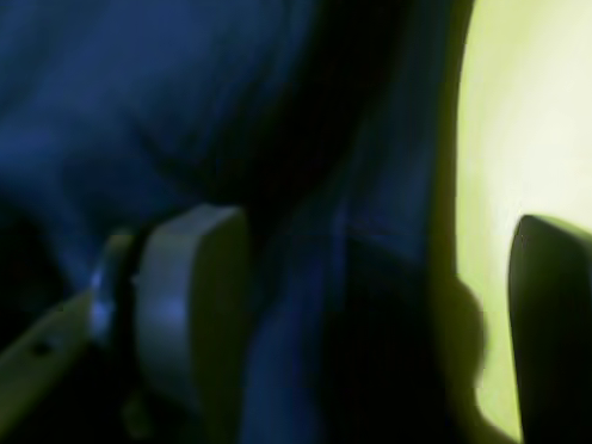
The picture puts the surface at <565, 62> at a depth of 125mm.
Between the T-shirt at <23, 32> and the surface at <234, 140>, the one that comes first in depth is the surface at <234, 140>.
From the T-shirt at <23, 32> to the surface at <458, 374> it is 143mm.
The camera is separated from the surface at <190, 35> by 150mm.
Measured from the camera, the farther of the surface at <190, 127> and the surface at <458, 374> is the surface at <190, 127>.
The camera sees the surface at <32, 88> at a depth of 179mm.
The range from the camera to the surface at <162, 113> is 152mm.
